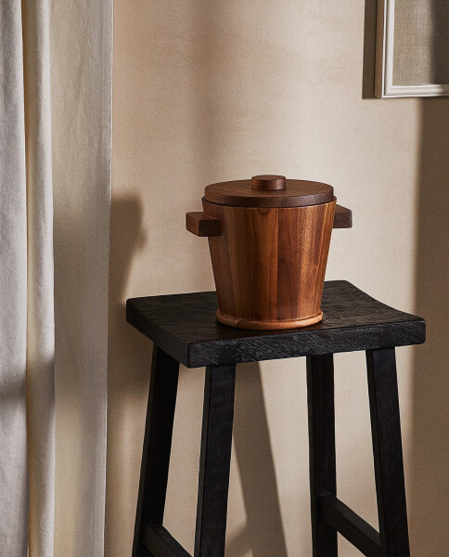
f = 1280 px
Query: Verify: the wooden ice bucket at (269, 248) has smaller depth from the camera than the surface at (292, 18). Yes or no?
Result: yes
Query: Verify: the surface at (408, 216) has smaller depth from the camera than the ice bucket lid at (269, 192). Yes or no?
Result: no
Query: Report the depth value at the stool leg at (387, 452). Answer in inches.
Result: 75.7 inches
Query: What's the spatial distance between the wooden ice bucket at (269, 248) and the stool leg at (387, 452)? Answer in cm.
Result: 37.3 centimetres
